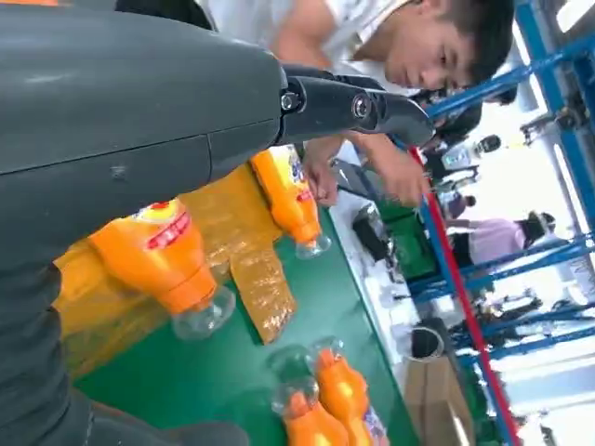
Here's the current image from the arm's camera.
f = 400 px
What depth does the camera see the surface at <209, 303> at?
A) 38.6 cm
B) 25.1 cm
A
Find which of the surface at <178, 311> and the surface at <495, 420> lies farther from the camera.
A) the surface at <495, 420>
B) the surface at <178, 311>
A
how much behind the surface at <191, 306> is the surface at <307, 250>
A) 29.6 cm
B) 13.5 cm
A
